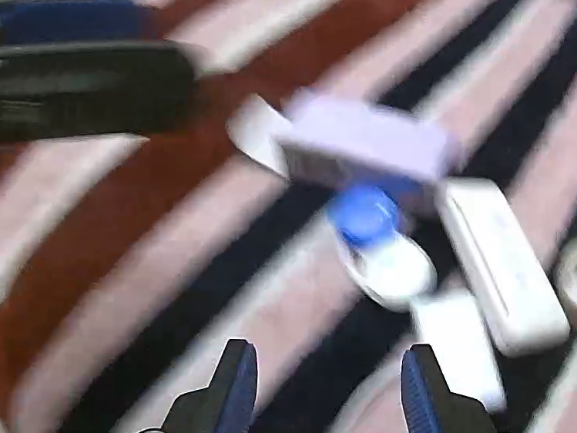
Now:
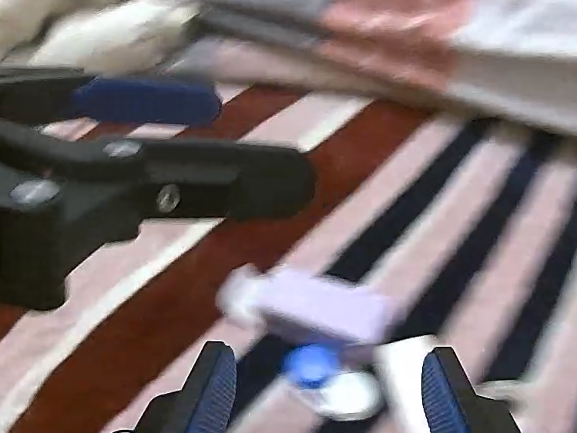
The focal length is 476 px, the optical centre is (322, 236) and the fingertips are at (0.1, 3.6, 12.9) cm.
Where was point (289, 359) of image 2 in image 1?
[325, 208]
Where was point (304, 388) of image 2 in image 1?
[343, 244]
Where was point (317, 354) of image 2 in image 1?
[362, 198]
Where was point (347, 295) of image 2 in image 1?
[400, 126]
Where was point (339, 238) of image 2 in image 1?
[379, 70]
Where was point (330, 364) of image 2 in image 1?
[380, 209]
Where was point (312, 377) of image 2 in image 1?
[355, 231]
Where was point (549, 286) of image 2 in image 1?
out of view
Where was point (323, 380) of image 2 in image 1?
[367, 242]
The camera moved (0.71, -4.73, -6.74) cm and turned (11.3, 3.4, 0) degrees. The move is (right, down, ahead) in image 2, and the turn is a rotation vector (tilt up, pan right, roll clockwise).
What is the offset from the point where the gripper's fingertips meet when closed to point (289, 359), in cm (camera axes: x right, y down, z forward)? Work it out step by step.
Same point in image 1: (325, 208)
Lens distortion: small
Without the rotation = (325, 208) rotated by (-11.3, -3.4, 0) degrees = (297, 302)
Shift in y = 302 − 359 = -57 px
Pixels from centre = 302 − 236 = 66 px
Depth = (focal length × move down − pixels from centre × move ahead) ÷ shift = (476 × (-4.73) − 66 × (-6.74)) ÷ (-57) = (-2251.48 − (-444.84)) ÷ (-57) = -1806.64 ÷ (-57) = 31.7 cm
Right of the camera ≈ -2.3 cm
Down from the camera ≈ 8.4 cm
Offset = (right, down, depth) − fingertips = (-2.3, 8.4, 31.7) − (0.1, 3.6, 12.9) = (-2.4, 4.8, 18.8) cm
Between the fingers? no
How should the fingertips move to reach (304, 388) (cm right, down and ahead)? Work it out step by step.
Same point in image 1: (343, 244)
Lens distortion: too large to triangulate
Estimated depth ≈ 29.3 cm
Right of the camera ≈ -1.2 cm
Down from the camera ≈ 9.7 cm
Offset = (right, down, depth) − fingertips = (-1.2, 9.7, 29.3) − (0.1, 3.6, 12.9) = (-1.3, 6.1, 16.4) cm
Between the fingers? no
